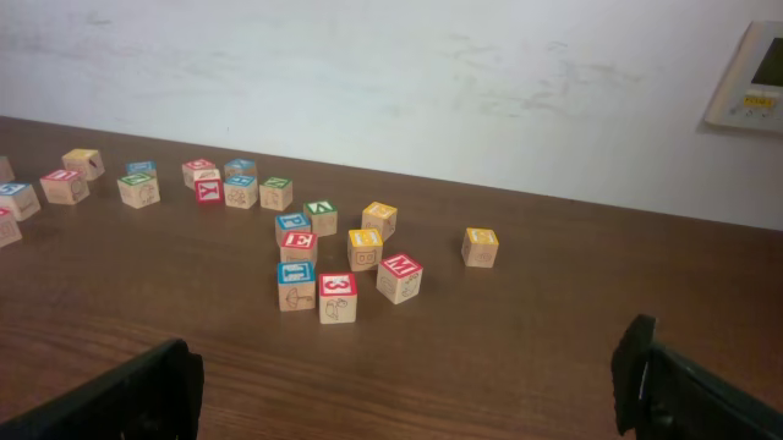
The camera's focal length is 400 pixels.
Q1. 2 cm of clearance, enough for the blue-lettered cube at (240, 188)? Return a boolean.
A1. False

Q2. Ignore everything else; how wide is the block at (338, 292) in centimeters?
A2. It measures about 3.0 cm.

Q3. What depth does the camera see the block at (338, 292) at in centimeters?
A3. The block at (338, 292) sits about 32.8 cm away.

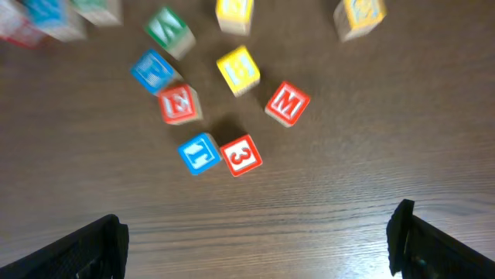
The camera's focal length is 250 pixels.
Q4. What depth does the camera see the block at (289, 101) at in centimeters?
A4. The block at (289, 101) sits about 22.9 cm away.

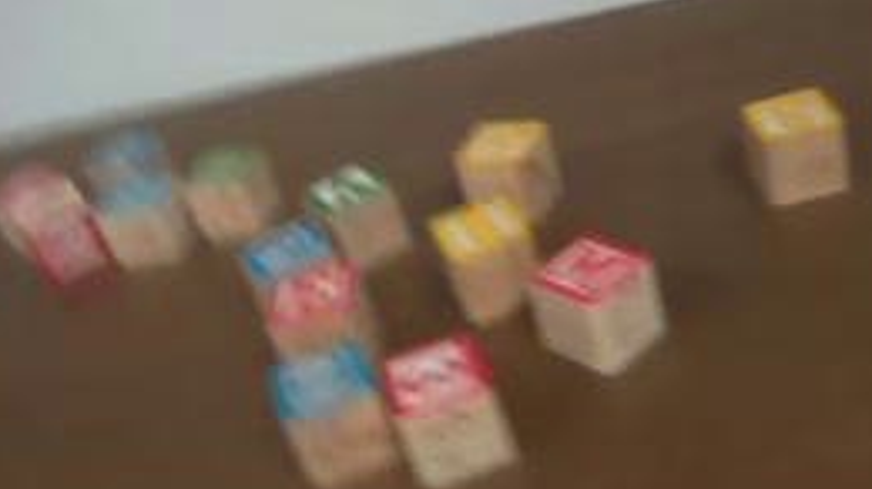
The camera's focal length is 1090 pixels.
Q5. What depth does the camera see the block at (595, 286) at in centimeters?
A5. The block at (595, 286) sits about 35.7 cm away.

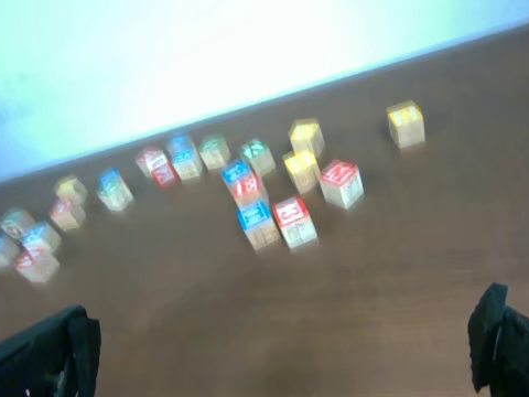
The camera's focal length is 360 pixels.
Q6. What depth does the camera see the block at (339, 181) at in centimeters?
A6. The block at (339, 181) sits about 35.2 cm away.

